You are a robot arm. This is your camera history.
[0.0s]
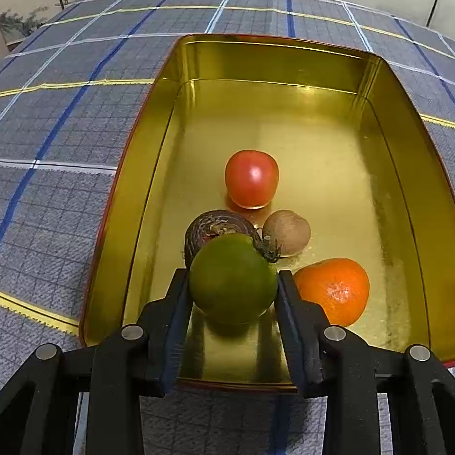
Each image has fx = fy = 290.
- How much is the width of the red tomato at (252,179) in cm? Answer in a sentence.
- I'd put it at 3.0 cm.
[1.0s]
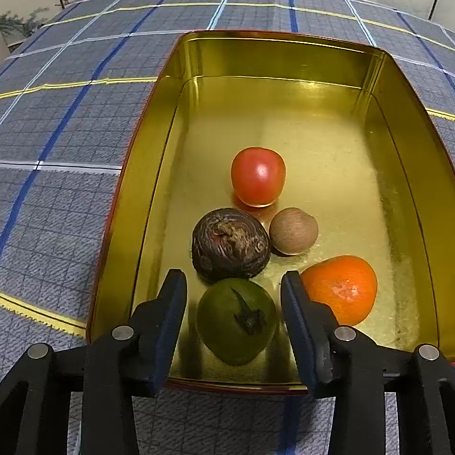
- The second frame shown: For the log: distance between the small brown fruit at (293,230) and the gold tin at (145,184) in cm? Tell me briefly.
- Straight line: 8.5 cm.
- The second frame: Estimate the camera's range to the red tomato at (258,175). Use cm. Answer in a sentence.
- It's 15.4 cm away.
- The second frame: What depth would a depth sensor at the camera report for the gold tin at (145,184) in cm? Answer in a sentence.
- The gold tin at (145,184) sits about 16.1 cm away.
